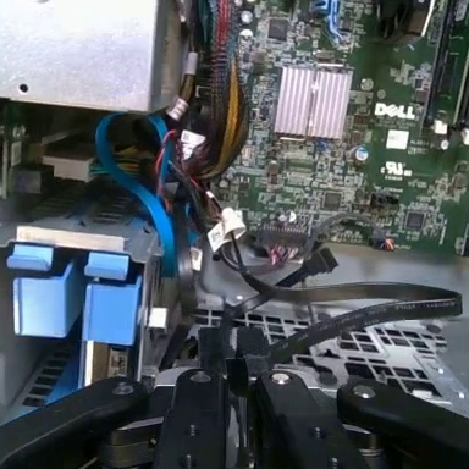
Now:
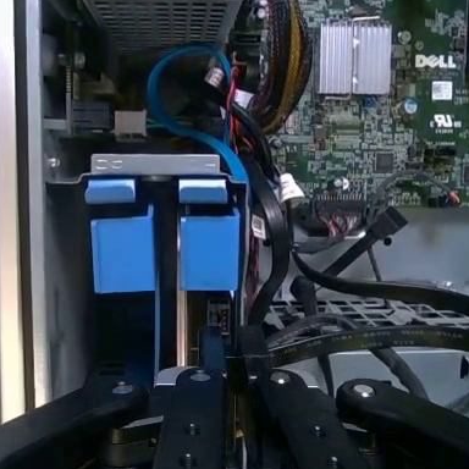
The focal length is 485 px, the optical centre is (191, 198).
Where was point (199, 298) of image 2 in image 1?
[103, 346]
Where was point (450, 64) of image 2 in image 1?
[409, 114]
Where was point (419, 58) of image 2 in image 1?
[379, 106]
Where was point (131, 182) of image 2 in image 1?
[49, 251]
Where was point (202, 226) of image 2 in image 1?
[105, 292]
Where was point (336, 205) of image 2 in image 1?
[280, 236]
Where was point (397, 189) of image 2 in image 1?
[341, 227]
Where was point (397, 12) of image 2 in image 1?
[363, 59]
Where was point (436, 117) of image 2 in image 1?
[388, 164]
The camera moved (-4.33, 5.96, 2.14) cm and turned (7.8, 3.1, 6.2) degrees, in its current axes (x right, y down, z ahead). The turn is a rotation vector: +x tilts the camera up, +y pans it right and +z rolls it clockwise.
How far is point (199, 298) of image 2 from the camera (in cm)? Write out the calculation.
Match in image 1: (103, 346)
Lens distortion: small
Without the rotation = (103, 346) rotated by (-7.8, -3.1, -6.2) degrees = (91, 435)
Parallax in y = 435 - 298 = 137 px
Pixels from centre = 435 - 198 = 237 px
Depth = (focal length · move down - pixels from centre · move ahead) / parallax = (485 · 5.96 - 237 · 2.14) / 137 = (2890.6 - 507.18) / 137 = 2383.42 / 137 = 17.4 cm
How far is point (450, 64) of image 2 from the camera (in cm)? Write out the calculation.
Match in image 1: (409, 114)
Lens distortion: small
Without the rotation = (409, 114) rotated by (-7.8, -3.1, -6.2) degrees = (368, 161)
Parallax in y = 161 - 64 = 97 px
Pixels from centre = 161 - 198 = -37 px
Depth = (focal length · move down - pixels from centre · move ahead) / parallax = (485 · 5.96 - (-37) · 2.14) / 97 = (2890.6 - (-79.18)) / 97 = 2969.78 / 97 = 30.6 cm
